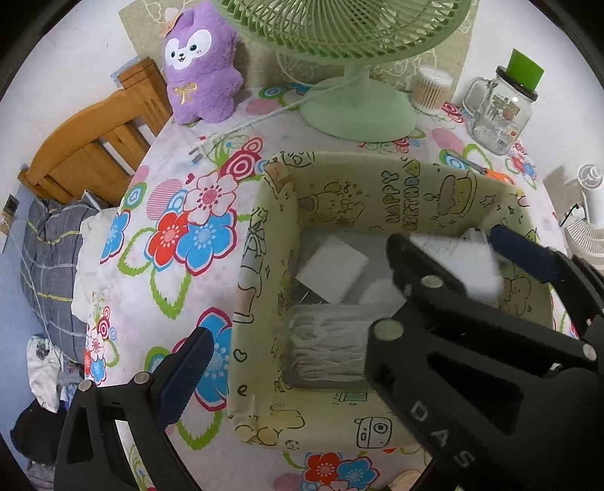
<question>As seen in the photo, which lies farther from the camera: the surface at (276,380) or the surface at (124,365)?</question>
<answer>My answer is the surface at (124,365).</answer>
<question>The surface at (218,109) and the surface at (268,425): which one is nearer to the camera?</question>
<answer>It's the surface at (268,425).</answer>
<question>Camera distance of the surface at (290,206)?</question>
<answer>Roughly 15.5 cm from the viewpoint.</answer>
